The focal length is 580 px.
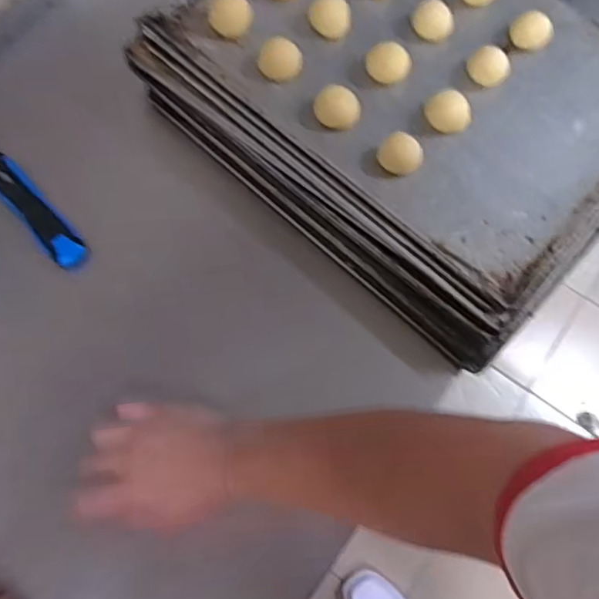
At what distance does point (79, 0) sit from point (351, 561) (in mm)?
1144

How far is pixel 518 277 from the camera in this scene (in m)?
0.505

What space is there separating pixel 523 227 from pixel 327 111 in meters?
0.214

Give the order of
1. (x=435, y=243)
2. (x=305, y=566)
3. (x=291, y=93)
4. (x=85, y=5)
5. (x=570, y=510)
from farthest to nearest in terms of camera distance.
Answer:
(x=85, y=5)
(x=291, y=93)
(x=435, y=243)
(x=305, y=566)
(x=570, y=510)

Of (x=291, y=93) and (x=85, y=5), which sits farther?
(x=85, y=5)

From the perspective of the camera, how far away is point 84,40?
0.724m

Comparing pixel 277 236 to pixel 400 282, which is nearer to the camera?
pixel 400 282

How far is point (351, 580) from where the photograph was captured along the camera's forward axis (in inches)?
48.05

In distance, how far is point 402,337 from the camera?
21.44 inches

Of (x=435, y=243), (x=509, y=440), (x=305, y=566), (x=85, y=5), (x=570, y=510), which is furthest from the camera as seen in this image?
(x=85, y=5)

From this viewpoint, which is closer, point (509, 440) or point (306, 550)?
point (509, 440)

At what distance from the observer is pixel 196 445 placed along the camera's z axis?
0.464m

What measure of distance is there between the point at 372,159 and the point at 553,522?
37.8cm

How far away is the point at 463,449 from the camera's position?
0.318 meters

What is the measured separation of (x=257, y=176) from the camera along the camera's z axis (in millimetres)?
580

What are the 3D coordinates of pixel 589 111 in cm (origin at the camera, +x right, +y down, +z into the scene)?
(29.4, -19.0, 57.0)

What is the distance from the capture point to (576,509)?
23.7 centimetres

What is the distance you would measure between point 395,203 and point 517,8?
273 mm

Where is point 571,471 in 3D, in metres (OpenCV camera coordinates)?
(0.121, 0.076, 0.248)

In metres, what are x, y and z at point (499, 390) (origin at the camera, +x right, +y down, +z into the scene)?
(0.481, 0.217, 1.349)

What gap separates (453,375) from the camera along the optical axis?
0.528m

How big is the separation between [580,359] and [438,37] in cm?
112.7

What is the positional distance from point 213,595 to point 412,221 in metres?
0.358
